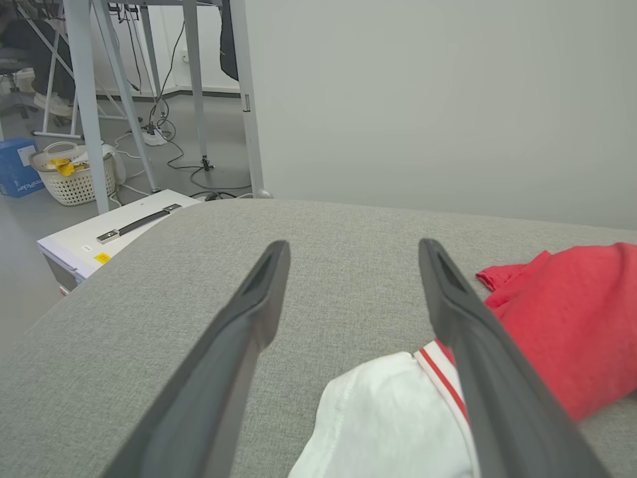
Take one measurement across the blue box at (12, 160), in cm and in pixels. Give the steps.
Physical span ≈ 19.5 cm
Endpoints: (7, 140), (21, 196)
Span in pixels = √((21 - 7)² + (196 - 140)²) = 58 px
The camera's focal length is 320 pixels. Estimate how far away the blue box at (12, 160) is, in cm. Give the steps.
Depth = focal length · physical span / span in pixels = 320 · 19.5 / 58 = 107.6 cm
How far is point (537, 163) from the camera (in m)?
0.567
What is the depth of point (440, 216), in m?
0.419
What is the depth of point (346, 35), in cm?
52.9
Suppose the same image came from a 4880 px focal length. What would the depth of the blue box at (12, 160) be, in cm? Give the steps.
Depth = focal length · physical span / span in pixels = 4880 · 19.5 / 58 = 1640.7 cm
